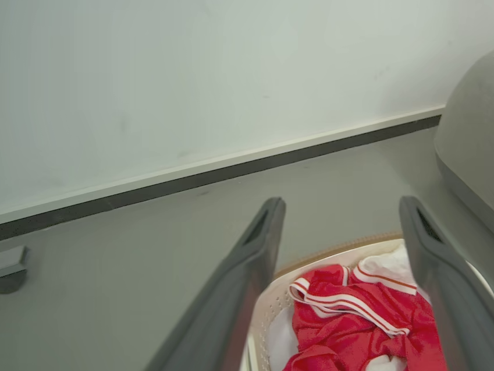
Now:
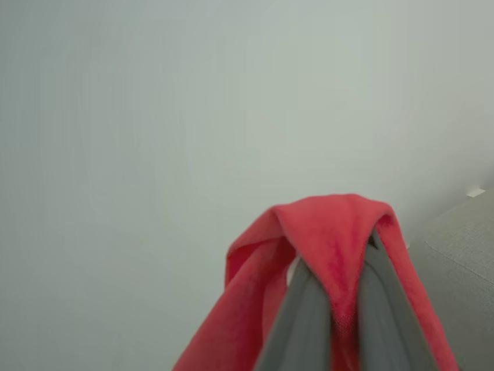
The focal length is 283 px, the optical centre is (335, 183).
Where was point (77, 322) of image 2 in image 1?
[74, 74]
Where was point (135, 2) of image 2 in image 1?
out of view
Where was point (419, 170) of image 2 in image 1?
out of view
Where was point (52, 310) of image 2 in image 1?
[44, 50]
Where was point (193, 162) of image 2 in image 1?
out of view
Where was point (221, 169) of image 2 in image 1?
out of view
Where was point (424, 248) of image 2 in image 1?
[489, 67]
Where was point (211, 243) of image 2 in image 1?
[228, 13]
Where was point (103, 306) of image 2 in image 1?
[103, 61]
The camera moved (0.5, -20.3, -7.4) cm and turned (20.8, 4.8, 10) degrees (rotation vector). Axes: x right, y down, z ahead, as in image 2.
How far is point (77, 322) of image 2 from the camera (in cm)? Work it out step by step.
In image 1: (74, 74)
Lens distortion: too large to triangulate
Depth: about 51.2 cm
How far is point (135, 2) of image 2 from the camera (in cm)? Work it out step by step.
In image 1: out of view, so can't triangulate
Depth: about 42.3 cm
